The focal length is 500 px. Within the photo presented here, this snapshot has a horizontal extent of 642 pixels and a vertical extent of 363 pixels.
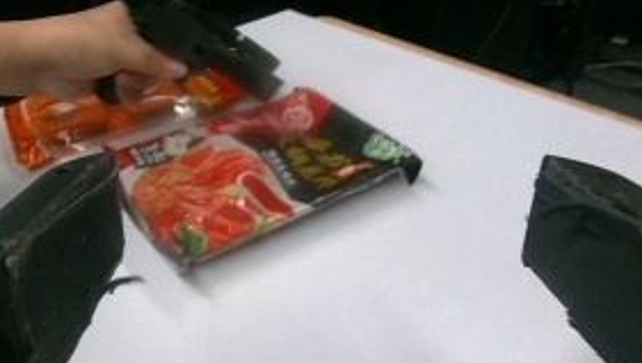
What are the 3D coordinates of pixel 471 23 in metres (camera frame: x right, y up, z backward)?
(0.468, 0.495, -1.579)

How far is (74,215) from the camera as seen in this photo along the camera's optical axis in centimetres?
7.5

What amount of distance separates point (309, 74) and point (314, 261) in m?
0.28

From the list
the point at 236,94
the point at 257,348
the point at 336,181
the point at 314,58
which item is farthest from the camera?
the point at 314,58

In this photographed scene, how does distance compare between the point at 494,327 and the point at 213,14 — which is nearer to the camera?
the point at 494,327

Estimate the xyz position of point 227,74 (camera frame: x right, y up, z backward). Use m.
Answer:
(-0.072, 0.083, -0.373)

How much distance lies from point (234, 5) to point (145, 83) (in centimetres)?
114.2

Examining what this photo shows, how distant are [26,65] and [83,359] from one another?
0.22 metres

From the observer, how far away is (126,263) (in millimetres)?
329

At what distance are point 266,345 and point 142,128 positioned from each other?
27.2 cm

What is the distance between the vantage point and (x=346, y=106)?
49.5cm

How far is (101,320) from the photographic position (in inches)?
11.49

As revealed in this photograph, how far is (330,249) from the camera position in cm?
33.8

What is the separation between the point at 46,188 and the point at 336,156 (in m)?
0.31

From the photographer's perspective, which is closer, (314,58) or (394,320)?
(394,320)

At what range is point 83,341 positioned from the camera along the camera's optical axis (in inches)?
11.03

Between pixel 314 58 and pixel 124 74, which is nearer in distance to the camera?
pixel 124 74

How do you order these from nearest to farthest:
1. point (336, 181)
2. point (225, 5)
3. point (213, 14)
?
point (336, 181) < point (213, 14) < point (225, 5)

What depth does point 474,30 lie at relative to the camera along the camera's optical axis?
1592 millimetres

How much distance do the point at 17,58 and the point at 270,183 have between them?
0.21 m

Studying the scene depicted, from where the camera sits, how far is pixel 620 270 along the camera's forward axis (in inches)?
3.00

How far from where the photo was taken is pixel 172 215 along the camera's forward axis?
323mm

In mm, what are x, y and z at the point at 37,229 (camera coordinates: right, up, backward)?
(-39, -7, -66)
